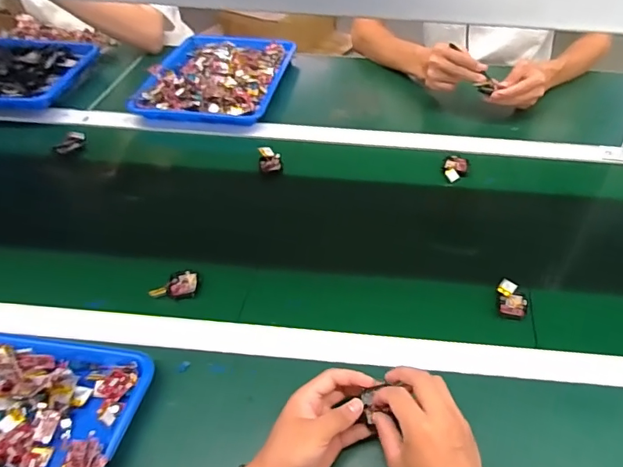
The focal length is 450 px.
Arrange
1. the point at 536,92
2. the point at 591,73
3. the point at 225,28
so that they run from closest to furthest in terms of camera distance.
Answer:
the point at 536,92
the point at 591,73
the point at 225,28

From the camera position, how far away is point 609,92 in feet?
2.967

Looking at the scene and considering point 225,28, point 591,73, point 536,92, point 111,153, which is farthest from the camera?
point 225,28

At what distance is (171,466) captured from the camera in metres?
0.481

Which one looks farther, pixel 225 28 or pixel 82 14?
pixel 225 28

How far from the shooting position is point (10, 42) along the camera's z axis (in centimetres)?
106.6

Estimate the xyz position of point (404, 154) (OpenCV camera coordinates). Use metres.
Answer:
(0.167, -0.132, 0.779)

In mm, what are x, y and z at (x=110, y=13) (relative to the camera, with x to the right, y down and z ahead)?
(-360, -405, 996)

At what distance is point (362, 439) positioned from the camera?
1.423ft

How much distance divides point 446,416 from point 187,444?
29.7 cm

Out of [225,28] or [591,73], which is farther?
[225,28]

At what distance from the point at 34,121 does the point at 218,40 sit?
0.394 m

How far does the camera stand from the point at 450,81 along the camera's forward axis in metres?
0.817

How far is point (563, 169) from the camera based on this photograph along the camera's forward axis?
2.659ft

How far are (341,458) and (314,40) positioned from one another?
2.187 metres

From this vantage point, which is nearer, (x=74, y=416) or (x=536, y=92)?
(x=74, y=416)

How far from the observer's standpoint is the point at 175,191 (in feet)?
3.991

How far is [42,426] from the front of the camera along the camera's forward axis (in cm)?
48.6

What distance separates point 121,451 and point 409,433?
0.957ft

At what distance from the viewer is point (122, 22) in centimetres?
101.8

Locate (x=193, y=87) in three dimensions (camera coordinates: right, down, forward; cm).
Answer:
(-19.9, -25.7, 91.7)

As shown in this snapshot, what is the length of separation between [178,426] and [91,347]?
15.0 centimetres

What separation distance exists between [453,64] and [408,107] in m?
0.152
